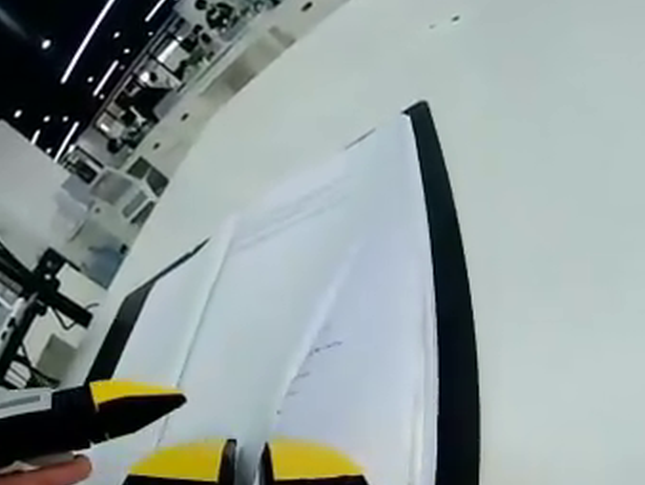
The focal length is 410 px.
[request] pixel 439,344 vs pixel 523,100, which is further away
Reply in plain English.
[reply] The more distant is pixel 523,100.
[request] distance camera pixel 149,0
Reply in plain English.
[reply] Maybe 190.6 in.
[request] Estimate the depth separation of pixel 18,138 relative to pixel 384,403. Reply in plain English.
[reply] 144.6 in farther.
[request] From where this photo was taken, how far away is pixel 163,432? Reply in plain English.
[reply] It's about 9.1 in away.
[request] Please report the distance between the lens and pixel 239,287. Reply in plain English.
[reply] Somewhere near 11.4 in.
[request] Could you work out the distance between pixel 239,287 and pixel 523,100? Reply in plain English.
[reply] It comes to 9.2 in.
